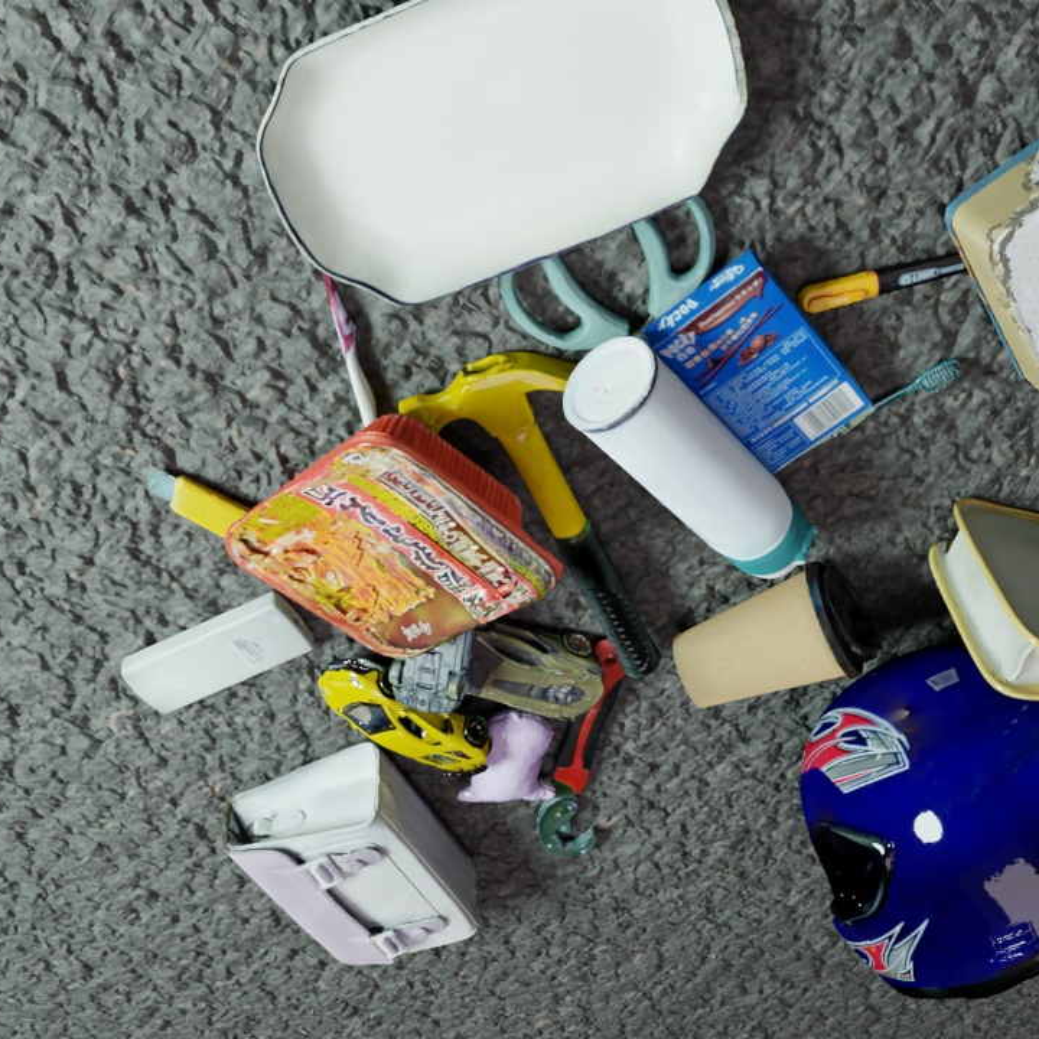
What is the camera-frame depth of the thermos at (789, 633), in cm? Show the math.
Edge pixels: (689, 697), (861, 603)
Physical size parallel to the image plane: about 15.0 cm
Apparent size = sqrt((861 - 689)^2 + (697 - 603)^2) = 196 px
Focal length: about 1320 px
Depth = focal length * physical size / apparent size = 1320 * 15.0 / 196 = 101.0 cm
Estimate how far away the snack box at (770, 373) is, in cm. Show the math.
Edge pixels: (699, 285), (822, 442)
Physical size parallel to the image plane: about 13.0 cm
Apparent size = sqrt((822 - 699)^2 + (442 - 285)^2) = 199 px
Depth = focal length * physical size / apparent size = 1320 * 13.0 / 199 = 86.2 cm
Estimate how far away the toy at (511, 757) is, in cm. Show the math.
Edge pixels: (457, 794), (553, 794)
Physical size parallel to the image plane: about 7.9 cm
Apparent size = 553 - 457 = 96 px
Depth = focal length * physical size / apparent size = 1320 * 7.9 / 96 = 108.6 cm
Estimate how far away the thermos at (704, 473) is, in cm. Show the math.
Edge pixels: (583, 356), (795, 568)
Physical size parallel to the image plane: about 19.8 cm
Apparent size = sqrt((795 - 583)^2 + (568 - 356)^2) = 300 px
Depth = focal length * physical size / apparent size = 1320 * 19.8 / 300 = 87.1 cm
